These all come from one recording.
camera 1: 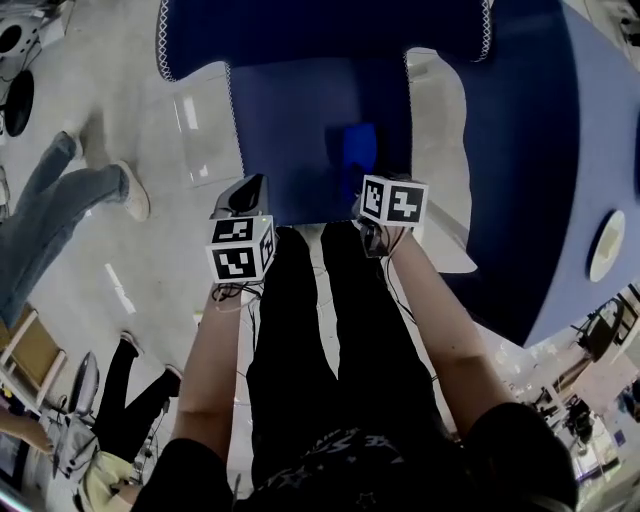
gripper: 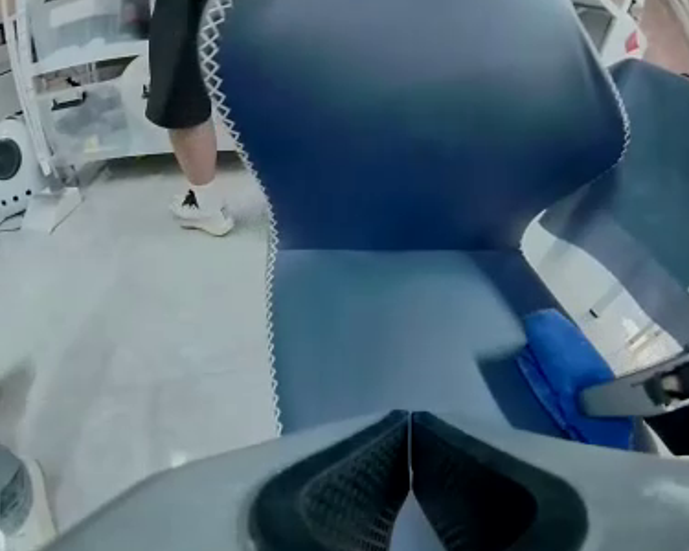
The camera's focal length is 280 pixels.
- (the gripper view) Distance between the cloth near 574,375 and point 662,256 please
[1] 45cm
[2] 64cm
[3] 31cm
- 3
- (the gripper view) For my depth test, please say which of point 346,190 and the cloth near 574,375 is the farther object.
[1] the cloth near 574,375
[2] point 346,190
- 2
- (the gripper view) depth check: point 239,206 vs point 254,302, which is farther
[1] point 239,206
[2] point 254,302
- 1
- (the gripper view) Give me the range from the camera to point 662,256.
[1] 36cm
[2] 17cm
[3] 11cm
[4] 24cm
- 4
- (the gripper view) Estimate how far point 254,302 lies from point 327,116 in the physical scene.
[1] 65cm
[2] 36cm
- 1
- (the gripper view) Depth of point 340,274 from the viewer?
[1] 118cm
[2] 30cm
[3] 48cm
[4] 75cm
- 2
